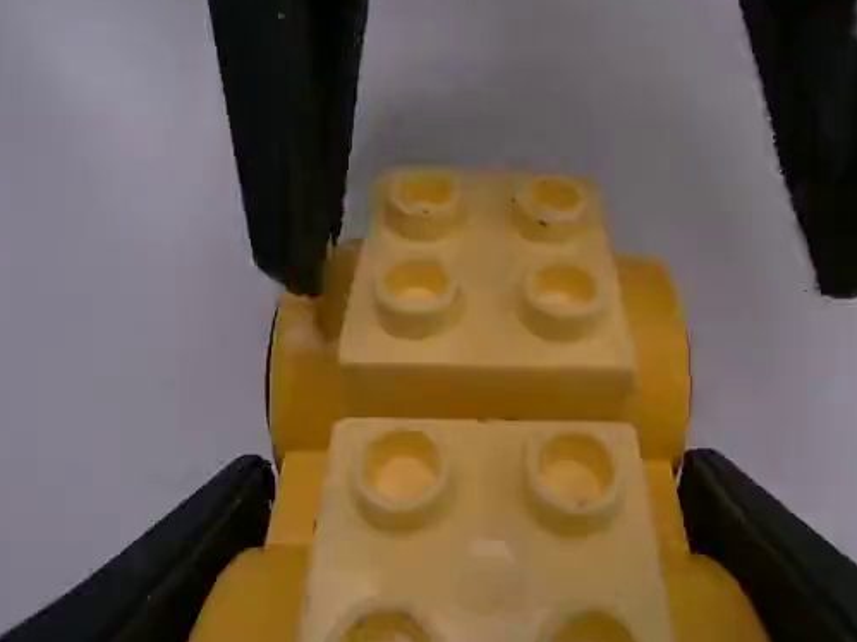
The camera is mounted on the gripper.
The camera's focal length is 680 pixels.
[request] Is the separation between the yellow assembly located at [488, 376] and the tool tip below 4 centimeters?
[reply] yes
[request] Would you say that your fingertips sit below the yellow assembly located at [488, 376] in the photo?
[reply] yes
